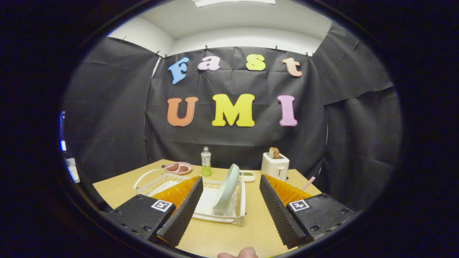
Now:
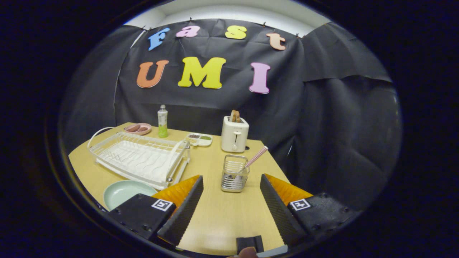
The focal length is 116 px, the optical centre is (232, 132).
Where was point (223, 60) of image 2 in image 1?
[252, 96]
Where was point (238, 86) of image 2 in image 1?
[269, 122]
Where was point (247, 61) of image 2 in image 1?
[273, 94]
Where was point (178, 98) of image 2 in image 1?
[213, 137]
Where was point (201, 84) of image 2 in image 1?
[235, 123]
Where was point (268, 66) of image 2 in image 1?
[292, 97]
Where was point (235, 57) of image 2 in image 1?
[262, 92]
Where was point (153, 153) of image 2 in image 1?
[207, 194]
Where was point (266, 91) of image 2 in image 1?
[295, 123]
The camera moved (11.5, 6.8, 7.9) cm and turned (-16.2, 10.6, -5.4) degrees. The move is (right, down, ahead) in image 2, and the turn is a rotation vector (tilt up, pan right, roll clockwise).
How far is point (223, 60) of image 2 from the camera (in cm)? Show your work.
Same point in image 1: (252, 96)
Lens distortion: too large to triangulate
Depth by eye ≈ 73.4 cm
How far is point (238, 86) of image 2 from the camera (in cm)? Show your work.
Same point in image 1: (269, 122)
Lens distortion: too large to triangulate
Depth by eye ≈ 81.6 cm
